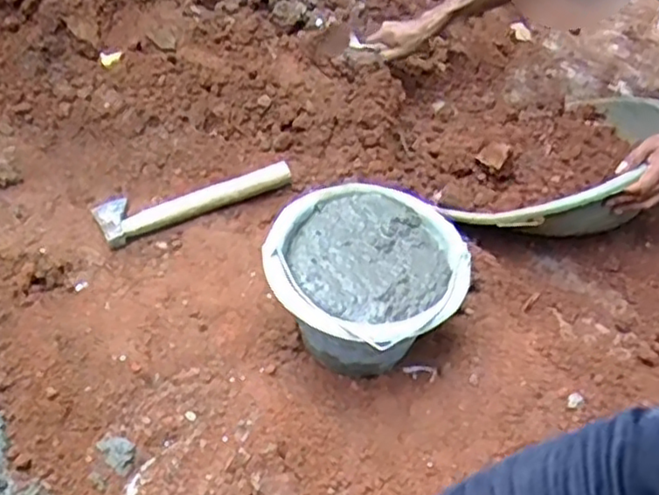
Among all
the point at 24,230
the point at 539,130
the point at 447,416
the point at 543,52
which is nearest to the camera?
the point at 447,416

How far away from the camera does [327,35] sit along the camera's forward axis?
1307 mm

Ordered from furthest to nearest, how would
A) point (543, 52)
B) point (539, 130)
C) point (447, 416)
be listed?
point (543, 52) → point (539, 130) → point (447, 416)

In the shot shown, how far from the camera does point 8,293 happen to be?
0.942 meters

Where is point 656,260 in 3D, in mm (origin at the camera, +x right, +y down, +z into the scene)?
(562, 22, 1176)

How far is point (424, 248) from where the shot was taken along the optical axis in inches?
34.83

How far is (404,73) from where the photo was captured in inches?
58.08

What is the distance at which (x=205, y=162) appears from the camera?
114.0 cm

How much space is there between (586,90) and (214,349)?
3.403ft

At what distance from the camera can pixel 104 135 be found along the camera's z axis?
117.5cm

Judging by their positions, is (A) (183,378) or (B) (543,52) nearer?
(A) (183,378)

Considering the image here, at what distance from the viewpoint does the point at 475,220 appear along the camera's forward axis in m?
1.131

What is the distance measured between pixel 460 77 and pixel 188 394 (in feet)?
3.161

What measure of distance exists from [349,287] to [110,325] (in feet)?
1.125

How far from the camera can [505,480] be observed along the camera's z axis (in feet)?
1.162

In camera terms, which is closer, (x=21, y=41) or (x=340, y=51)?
(x=21, y=41)

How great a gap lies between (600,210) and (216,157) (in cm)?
62.5

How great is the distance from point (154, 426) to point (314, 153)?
553 millimetres

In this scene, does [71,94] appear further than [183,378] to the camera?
Yes

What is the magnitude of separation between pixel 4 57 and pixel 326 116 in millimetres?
566

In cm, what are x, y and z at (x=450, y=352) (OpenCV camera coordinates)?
(16.5, 14.3, 93.5)

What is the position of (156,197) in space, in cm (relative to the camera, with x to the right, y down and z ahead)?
(-28.4, -8.2, 112.2)

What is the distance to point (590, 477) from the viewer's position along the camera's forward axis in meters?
0.331
